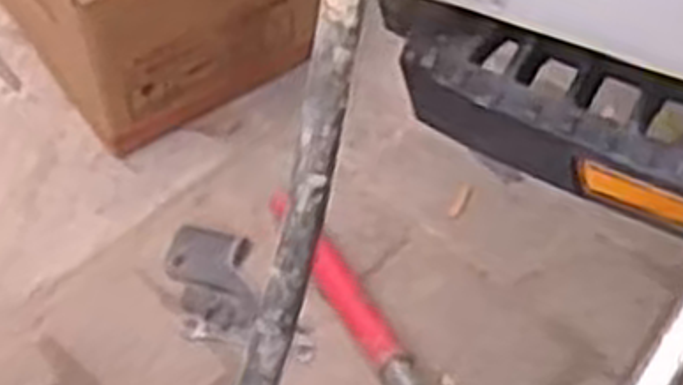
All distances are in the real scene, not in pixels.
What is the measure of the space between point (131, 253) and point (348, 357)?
23.8cm

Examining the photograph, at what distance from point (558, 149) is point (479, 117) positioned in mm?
46

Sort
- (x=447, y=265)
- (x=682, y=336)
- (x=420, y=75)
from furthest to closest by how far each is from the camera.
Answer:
1. (x=447, y=265)
2. (x=420, y=75)
3. (x=682, y=336)

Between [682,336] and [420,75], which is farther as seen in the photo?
[420,75]

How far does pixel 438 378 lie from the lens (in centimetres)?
111.8

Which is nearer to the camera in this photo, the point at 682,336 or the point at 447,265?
the point at 682,336

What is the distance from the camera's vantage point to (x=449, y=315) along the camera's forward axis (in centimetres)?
116.1

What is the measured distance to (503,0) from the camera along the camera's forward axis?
0.663m

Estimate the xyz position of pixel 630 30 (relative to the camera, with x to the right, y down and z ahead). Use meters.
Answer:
(0.129, -0.072, 0.621)

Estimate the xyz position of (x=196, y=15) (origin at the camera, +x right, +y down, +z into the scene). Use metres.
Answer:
(-0.123, -0.152, 1.219)

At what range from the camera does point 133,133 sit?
4.328 feet

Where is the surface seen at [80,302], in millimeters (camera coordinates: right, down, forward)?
(-223, 94, 1257)

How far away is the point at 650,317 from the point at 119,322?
45.1 centimetres

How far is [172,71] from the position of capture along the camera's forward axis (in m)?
1.265

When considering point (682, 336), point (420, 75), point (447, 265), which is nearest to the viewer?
point (682, 336)

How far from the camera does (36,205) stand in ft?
4.295

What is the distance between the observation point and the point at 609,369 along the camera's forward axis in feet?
3.533

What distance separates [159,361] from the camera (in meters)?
1.202

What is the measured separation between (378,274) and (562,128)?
1.818 feet

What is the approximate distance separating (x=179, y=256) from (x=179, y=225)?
0.035 metres

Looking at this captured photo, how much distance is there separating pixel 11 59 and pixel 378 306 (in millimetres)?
479

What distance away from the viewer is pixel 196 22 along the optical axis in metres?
1.226
